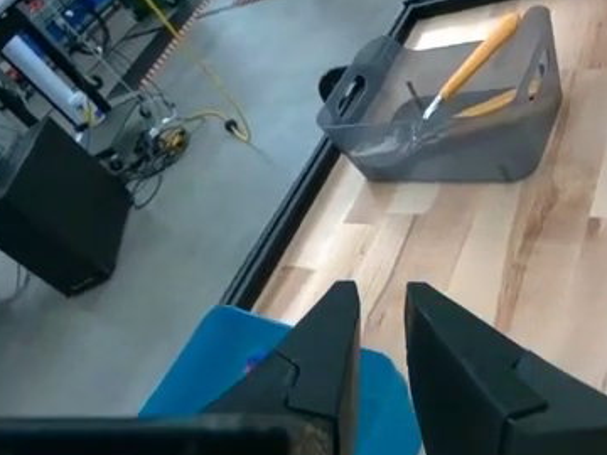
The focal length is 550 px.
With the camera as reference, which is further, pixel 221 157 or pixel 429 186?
pixel 221 157

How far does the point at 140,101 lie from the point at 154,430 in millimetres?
3601

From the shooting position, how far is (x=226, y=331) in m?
0.43

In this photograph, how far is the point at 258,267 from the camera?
20.64 inches

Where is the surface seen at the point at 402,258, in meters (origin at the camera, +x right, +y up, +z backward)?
(0.083, -0.026, -0.453)

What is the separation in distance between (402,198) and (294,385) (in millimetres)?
447

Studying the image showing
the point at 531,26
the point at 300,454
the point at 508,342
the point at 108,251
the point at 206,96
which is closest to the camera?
the point at 300,454

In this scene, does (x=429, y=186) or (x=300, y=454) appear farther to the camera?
(x=429, y=186)

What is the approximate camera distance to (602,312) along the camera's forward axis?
33.4 cm

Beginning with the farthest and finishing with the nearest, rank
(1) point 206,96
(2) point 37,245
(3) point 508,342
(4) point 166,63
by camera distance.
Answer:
(4) point 166,63 → (1) point 206,96 → (2) point 37,245 → (3) point 508,342

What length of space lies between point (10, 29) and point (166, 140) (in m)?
1.03

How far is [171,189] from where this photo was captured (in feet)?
8.83

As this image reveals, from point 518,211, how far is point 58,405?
6.700ft

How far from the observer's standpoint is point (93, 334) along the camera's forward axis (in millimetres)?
2223

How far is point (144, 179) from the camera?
9.556ft

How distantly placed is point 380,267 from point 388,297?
0.03m

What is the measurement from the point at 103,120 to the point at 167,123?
2.099ft

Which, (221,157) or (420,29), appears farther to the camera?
(221,157)

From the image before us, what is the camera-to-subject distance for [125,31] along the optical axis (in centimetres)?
476.3

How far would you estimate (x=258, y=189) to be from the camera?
227.5 centimetres

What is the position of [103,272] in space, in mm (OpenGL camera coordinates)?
(-853, -190, -2395)

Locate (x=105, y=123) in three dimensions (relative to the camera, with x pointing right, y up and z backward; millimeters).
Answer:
(-1227, 648, -3438)

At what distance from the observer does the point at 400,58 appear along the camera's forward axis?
0.56m
